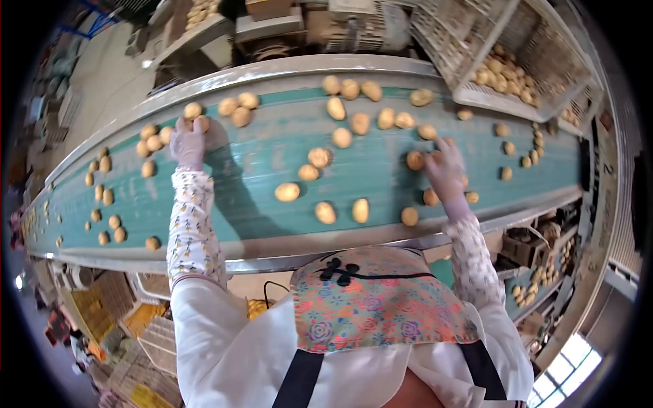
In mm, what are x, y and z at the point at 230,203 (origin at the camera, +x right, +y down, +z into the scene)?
(-240, -2, 483)

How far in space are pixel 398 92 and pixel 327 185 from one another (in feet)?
0.984

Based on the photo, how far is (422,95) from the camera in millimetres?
445

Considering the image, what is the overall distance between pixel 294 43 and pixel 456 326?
0.598 meters

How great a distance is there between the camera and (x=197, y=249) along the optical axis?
288mm

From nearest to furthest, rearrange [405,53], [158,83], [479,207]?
[405,53]
[479,207]
[158,83]

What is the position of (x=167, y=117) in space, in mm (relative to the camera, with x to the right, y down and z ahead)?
(-420, -229, 399)

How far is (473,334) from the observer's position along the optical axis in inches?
6.71

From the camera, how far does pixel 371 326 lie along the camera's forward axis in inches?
7.94

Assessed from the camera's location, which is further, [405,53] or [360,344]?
[405,53]

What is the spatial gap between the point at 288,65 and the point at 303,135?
17.1cm

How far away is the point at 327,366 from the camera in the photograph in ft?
0.544

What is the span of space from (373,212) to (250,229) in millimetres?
310

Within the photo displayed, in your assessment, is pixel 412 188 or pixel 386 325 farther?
pixel 412 188

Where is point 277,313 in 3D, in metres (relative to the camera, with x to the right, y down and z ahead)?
(-0.062, 0.135, 0.230)

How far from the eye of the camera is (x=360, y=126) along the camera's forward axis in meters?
0.446

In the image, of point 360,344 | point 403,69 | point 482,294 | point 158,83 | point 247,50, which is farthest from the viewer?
point 158,83

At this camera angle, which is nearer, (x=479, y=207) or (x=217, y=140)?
(x=217, y=140)

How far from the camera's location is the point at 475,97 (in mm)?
367

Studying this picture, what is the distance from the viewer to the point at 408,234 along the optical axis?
524 mm

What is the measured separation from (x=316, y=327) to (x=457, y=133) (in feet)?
1.986

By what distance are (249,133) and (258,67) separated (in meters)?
0.161

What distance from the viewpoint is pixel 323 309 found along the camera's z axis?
0.739 feet
